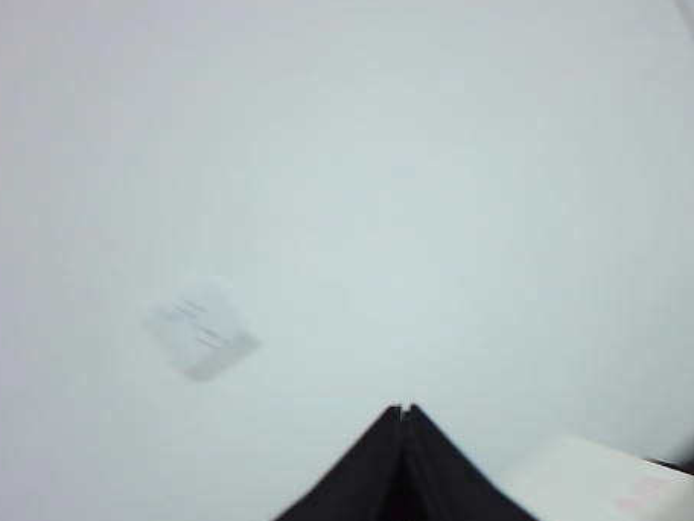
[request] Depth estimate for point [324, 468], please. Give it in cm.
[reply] 85.3
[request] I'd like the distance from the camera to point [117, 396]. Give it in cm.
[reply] 81.1
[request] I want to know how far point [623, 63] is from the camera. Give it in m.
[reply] 0.957
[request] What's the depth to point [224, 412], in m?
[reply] 0.833
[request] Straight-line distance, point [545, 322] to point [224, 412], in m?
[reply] 0.437
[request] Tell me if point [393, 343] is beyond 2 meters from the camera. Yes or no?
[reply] no
